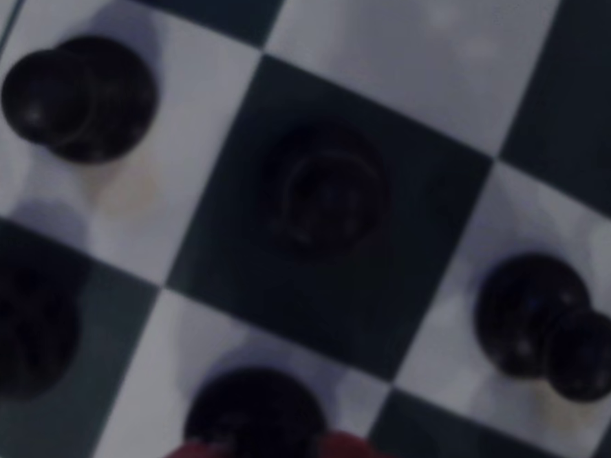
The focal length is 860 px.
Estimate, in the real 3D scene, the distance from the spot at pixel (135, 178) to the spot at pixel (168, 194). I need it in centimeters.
Roughly 0.5 centimeters.
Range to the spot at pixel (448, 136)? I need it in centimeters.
Estimated at 11.7 centimeters.
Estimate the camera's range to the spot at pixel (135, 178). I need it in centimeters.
Its depth is about 11.6 centimeters.
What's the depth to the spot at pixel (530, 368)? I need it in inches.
Its depth is about 4.5 inches.
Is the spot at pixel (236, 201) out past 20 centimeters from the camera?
No.
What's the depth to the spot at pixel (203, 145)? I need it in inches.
Close to 4.6 inches.
